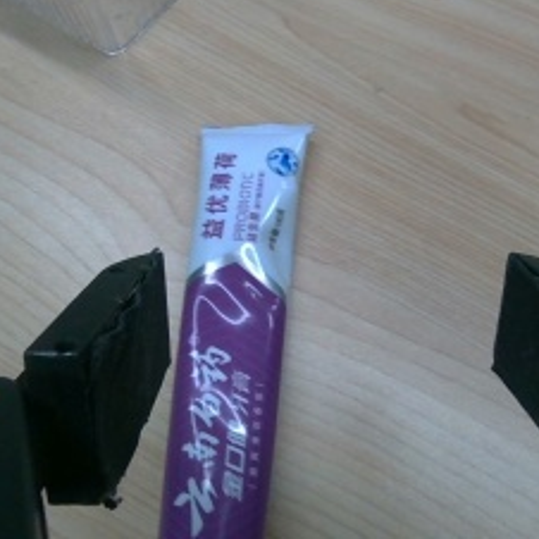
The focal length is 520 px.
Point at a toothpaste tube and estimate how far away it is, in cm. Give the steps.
Location: (232, 361)
Opposite edges: (182, 325), (284, 337)
Size in pixels = sqrt((284 - 182)^2 + (337 - 325)^2) = 103 px
Physical size: about 3.4 cm
Distance = focal length * physical size / size in pixels = 520 * 3.4 / 103 = 17.2 cm
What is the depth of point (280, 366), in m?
0.173
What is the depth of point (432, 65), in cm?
23.3
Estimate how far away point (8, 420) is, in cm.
6.1
